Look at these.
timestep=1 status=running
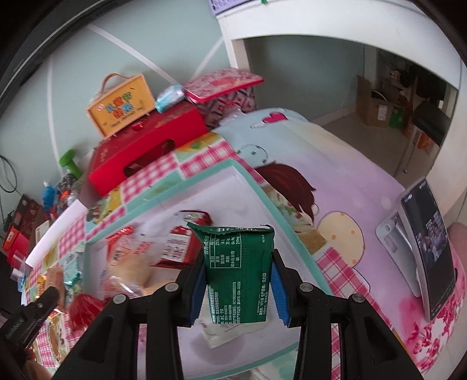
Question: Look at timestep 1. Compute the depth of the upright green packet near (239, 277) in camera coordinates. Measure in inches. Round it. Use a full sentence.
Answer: The z-distance from the camera to the upright green packet near (239, 277) is 4 inches.

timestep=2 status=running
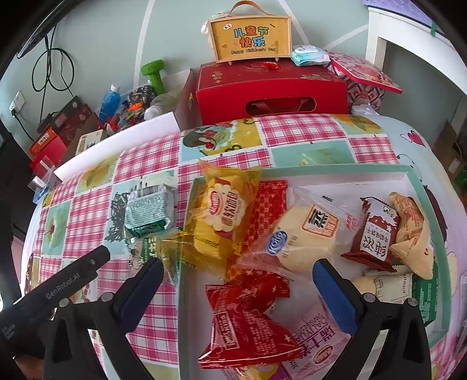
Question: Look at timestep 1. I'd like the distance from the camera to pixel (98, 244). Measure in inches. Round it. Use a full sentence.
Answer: The camera depth at pixel (98, 244) is 9 inches.

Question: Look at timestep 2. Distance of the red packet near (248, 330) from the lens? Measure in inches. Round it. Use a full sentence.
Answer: Judging by eye, the red packet near (248, 330) is 4 inches from the camera.

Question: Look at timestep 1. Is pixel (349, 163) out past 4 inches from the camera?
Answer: yes

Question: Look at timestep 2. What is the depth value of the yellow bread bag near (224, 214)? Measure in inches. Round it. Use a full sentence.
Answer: The estimated depth of the yellow bread bag near (224, 214) from the camera is 5 inches.

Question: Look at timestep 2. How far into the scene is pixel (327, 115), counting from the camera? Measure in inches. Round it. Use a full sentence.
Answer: From where the picture was taken, pixel (327, 115) is about 10 inches away.

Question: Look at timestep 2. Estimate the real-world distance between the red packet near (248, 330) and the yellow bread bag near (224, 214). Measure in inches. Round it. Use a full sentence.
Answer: The straight-line distance between the red packet near (248, 330) and the yellow bread bag near (224, 214) is 3 inches.

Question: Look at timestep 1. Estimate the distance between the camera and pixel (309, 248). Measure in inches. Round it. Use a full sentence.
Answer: The camera sees pixel (309, 248) at a depth of 7 inches.

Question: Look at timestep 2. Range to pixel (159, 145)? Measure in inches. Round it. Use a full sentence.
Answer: Looking through the camera, pixel (159, 145) is about 10 inches away.

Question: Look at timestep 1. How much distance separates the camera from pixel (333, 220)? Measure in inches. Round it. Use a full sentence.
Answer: Along the camera's viewing axis, pixel (333, 220) is 7 inches out.

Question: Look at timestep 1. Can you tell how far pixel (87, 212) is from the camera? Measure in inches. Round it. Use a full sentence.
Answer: Pixel (87, 212) sits 12 inches from the camera.

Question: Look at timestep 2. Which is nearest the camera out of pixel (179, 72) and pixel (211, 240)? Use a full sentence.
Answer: From the camera's viewpoint, the closer of pixel (179, 72) and pixel (211, 240) is pixel (211, 240).

